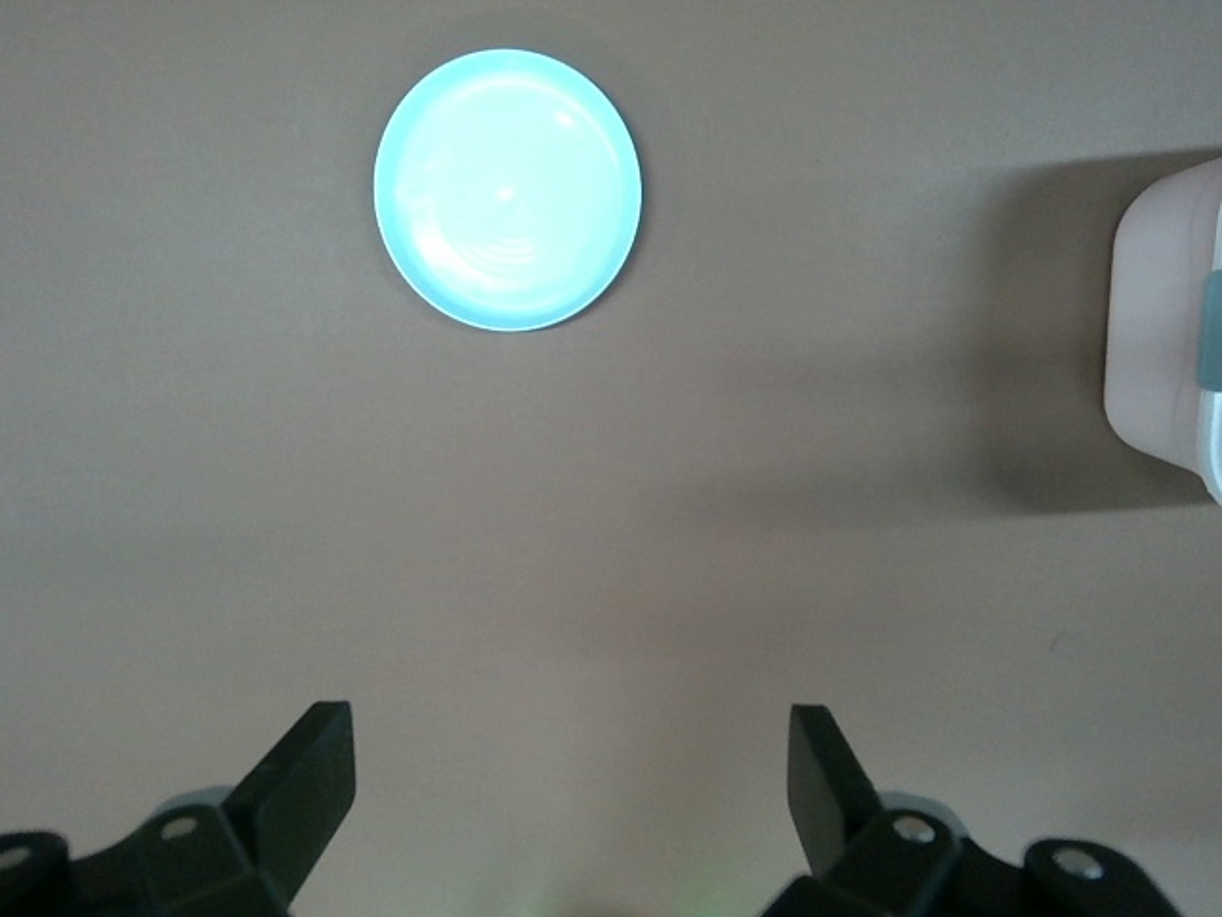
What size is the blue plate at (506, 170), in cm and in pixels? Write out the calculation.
True size ≈ 18.5 cm
Opposite edges: (507, 50), (507, 329)
Size in the image = 329 − 50 = 279 px
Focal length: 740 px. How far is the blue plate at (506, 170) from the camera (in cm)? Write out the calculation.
Depth = focal length × true size ÷ size in the image = 740 × 18.5 ÷ 279 = 49.1 cm
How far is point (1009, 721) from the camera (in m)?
0.607
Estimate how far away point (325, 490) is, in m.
0.574
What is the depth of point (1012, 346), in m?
0.542
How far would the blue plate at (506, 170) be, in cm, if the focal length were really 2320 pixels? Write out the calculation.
Depth = focal length × true size ÷ size in the image = 2320 × 18.5 ÷ 279 = 153.8 cm
